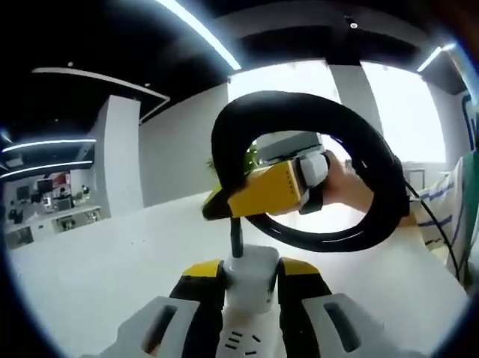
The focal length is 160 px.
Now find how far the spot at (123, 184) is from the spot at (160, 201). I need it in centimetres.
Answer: Close to 87.8 centimetres.
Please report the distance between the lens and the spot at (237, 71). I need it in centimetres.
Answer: 222.9 centimetres or so.
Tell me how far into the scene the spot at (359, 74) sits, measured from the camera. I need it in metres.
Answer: Roughly 1.553 metres.
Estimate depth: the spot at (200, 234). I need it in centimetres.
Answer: The depth is 37.8 centimetres.
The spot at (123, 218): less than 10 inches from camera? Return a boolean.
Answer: False
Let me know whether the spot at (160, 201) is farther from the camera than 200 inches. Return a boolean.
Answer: False
